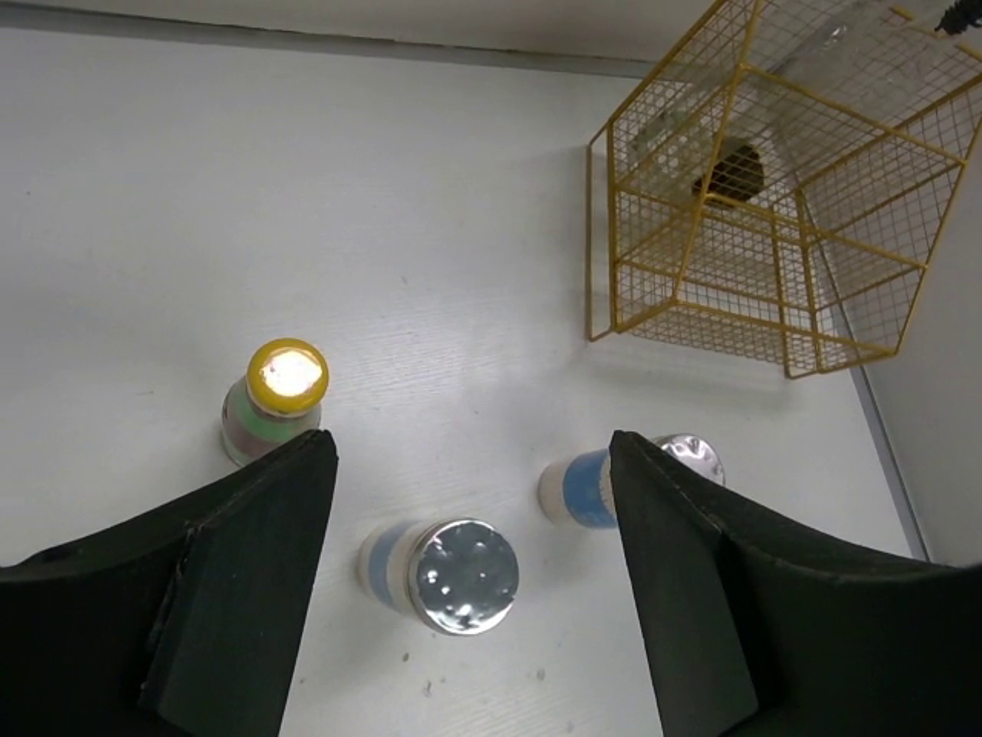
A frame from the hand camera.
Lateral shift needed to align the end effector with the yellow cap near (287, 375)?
Left: 8.1 centimetres
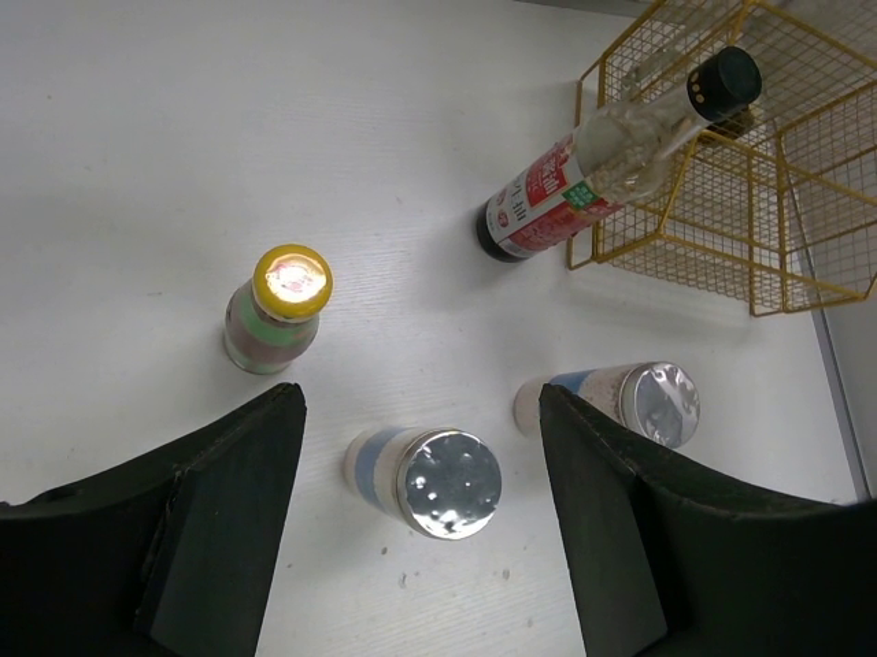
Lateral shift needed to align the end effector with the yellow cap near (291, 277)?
Left: 5.8 centimetres
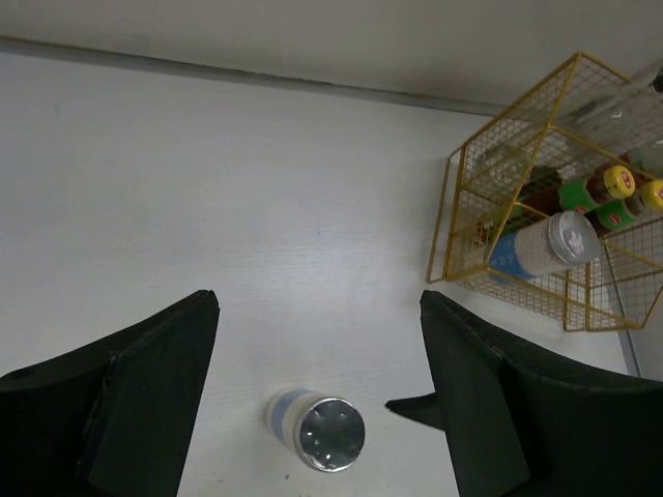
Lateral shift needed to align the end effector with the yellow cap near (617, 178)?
Right: 29.4 centimetres
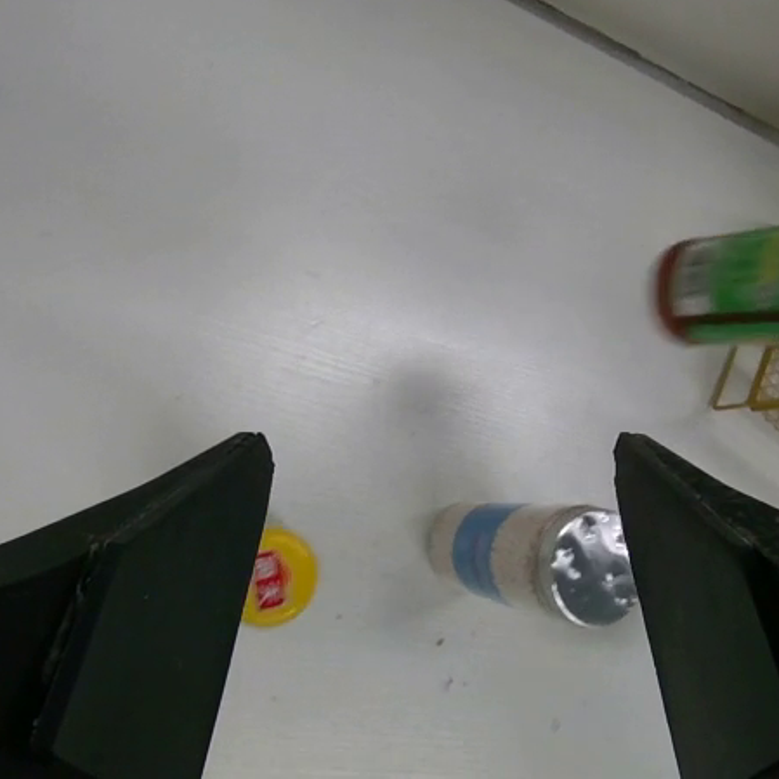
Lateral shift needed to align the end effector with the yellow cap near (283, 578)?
Left: 5.6 centimetres
